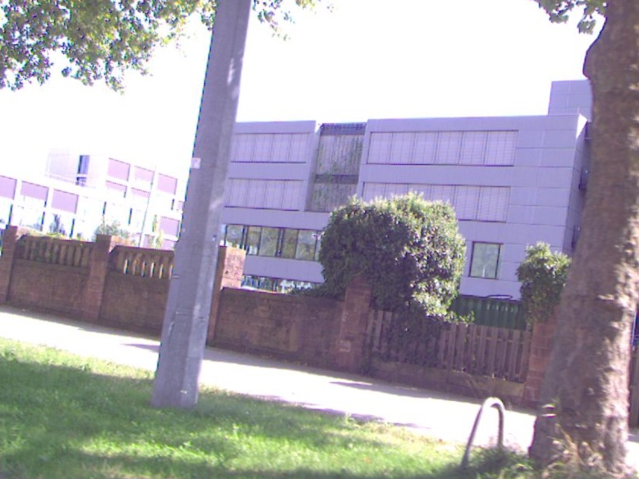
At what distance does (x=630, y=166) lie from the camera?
6.37 m

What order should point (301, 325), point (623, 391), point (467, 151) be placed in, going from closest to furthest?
point (623, 391) < point (301, 325) < point (467, 151)

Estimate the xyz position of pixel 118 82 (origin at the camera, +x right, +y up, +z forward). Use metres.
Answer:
(-5.45, 4.12, 23.39)

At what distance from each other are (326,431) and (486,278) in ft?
152

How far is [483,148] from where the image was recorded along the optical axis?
56030 mm

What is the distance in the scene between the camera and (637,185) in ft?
20.8

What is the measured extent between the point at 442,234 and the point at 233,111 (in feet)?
30.1

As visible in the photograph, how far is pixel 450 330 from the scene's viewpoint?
16784 mm

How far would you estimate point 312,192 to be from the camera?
215 ft

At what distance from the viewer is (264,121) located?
6938 centimetres

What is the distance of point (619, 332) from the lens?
20.5 feet

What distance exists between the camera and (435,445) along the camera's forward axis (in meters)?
9.66

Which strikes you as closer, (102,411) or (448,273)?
(102,411)

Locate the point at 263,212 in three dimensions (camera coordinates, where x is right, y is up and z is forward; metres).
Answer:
(-4.42, 2.12, 67.95)

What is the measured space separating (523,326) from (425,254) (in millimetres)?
3417

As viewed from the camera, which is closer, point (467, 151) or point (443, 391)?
point (443, 391)

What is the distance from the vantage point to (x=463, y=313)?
20.1m

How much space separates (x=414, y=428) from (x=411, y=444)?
120 centimetres

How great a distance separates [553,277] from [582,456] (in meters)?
9.64

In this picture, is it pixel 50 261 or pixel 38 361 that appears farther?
pixel 50 261

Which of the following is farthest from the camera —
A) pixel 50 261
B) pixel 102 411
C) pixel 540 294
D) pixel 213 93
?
pixel 50 261

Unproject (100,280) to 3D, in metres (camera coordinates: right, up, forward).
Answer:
(-6.26, -1.19, 24.19)

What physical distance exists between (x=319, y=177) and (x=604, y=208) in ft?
193
